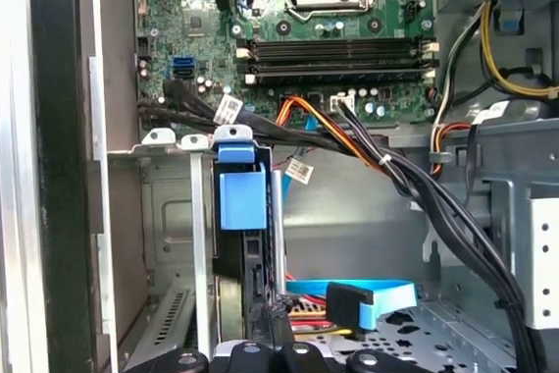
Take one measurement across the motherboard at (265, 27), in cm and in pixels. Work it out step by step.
Real size ≈ 24.4 cm
Edges: (136, 27), (432, 27)
Size in the image = 432 − 136 = 296 px
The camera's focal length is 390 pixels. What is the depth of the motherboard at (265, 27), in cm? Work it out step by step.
Depth = focal length × real size / size in the image = 390 × 24.4 / 296 = 32.1 cm
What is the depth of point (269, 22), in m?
0.32
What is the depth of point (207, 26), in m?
0.32
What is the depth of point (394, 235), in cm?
34.2
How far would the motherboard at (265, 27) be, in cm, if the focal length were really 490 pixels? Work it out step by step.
Depth = focal length × real size / size in the image = 490 × 24.4 / 296 = 40.4 cm
